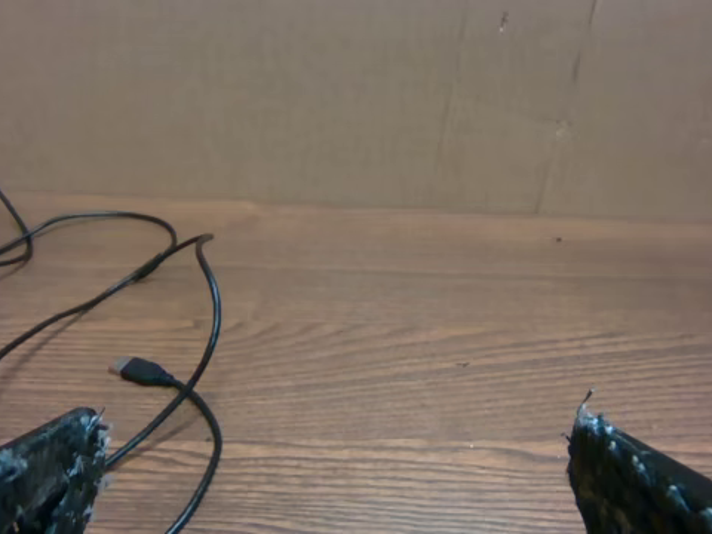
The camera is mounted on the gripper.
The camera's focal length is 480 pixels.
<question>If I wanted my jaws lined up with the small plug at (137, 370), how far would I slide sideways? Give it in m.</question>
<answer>0.143 meters left</answer>
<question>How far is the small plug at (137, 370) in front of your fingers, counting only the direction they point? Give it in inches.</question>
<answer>Approximately 7.7 inches</answer>
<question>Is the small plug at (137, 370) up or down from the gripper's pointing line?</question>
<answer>Down</answer>
